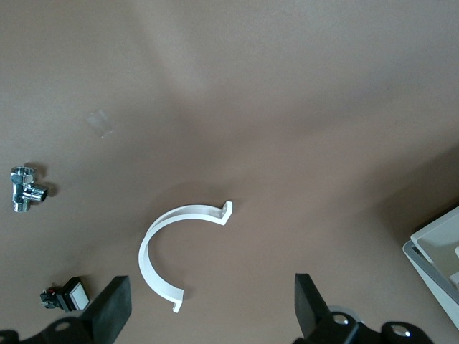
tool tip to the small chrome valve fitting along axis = 183mm
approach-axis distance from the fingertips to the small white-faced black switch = 219mm
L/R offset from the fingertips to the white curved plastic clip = left 114mm
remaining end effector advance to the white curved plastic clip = 234mm
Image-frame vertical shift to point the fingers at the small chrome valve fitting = up
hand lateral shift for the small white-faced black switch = left 226mm
